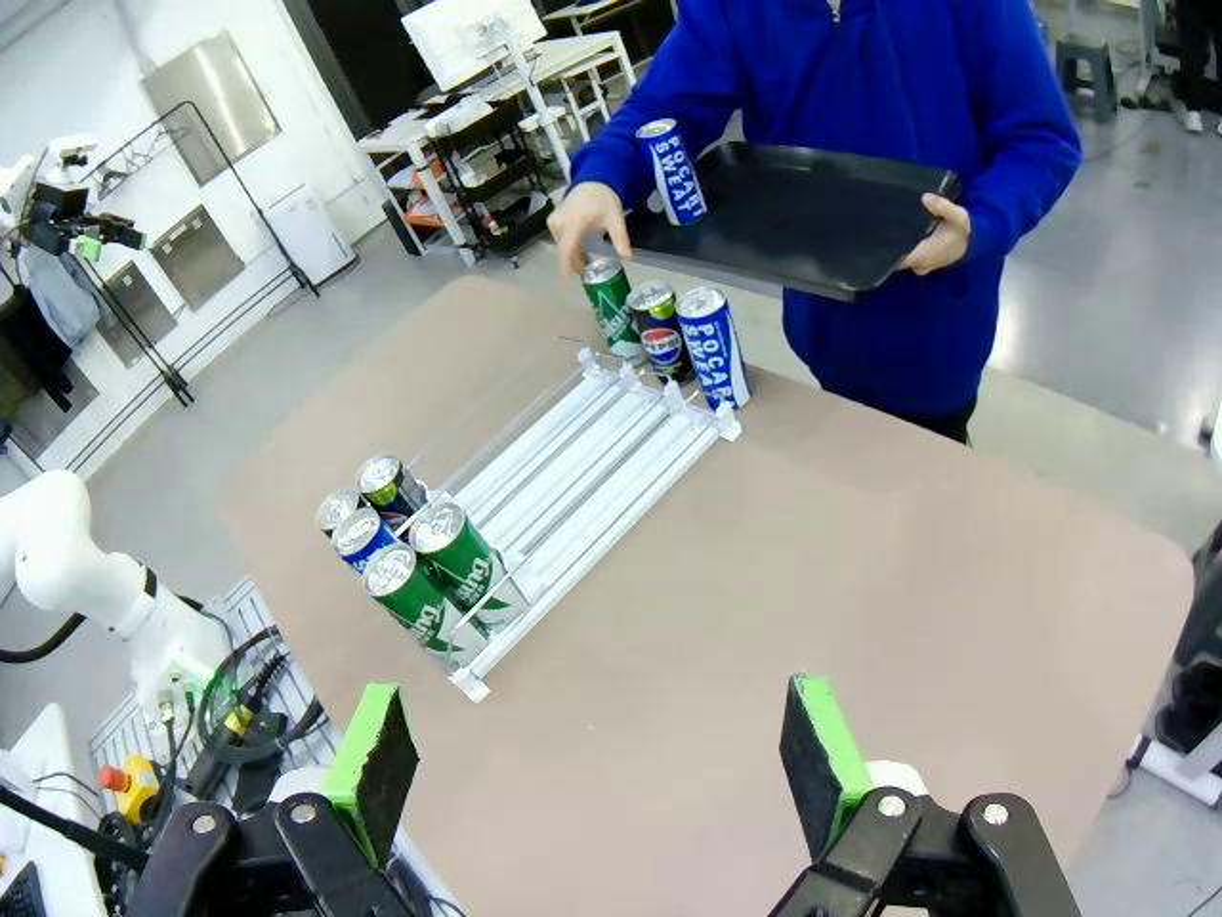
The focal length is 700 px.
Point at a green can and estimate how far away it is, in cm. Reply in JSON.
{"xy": [604, 281], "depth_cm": 75.4}
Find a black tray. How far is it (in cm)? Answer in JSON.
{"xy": [812, 220], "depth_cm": 72.7}
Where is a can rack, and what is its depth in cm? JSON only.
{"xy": [579, 467], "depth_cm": 74.7}
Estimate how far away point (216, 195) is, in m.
3.51
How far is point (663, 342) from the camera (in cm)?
74.4
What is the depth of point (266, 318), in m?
3.95
